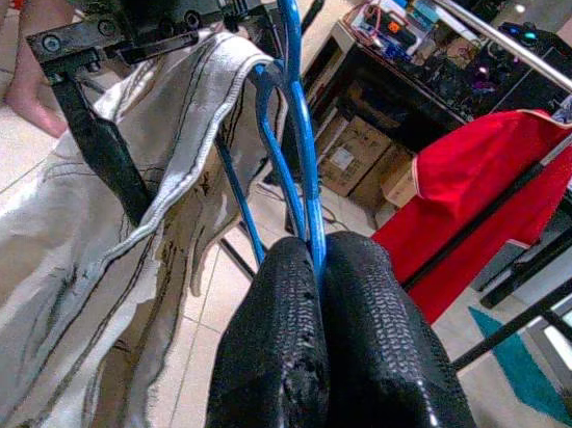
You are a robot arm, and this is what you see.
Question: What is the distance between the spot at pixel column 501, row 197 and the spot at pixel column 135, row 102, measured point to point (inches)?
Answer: 34.7 inches

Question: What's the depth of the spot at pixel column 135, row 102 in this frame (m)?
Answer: 0.190 meters

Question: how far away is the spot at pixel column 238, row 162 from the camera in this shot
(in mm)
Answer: 175 millimeters

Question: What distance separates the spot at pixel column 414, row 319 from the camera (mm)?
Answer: 66 millimeters

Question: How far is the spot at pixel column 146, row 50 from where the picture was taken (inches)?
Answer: 6.3 inches

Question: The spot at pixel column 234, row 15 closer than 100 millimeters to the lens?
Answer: no

